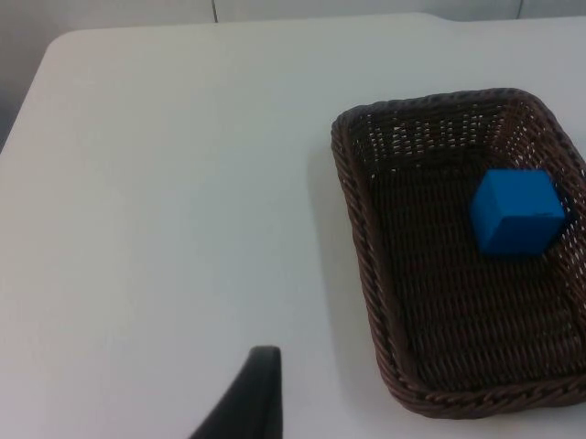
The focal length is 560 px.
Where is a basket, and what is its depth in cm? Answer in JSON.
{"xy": [479, 336], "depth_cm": 42.2}
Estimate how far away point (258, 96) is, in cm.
63.3
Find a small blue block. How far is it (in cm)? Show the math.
Position in the image: (517, 217)
Opposite edges: (471, 212), (563, 212)
Size in pixels = 563 - 471 = 92 px
Real size ≈ 7.4 cm
Distance from the camera = focal length * real size / size in pixels = 560 * 7.4 / 92 = 45.0 cm
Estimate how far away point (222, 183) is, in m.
0.545
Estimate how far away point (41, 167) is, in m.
0.566
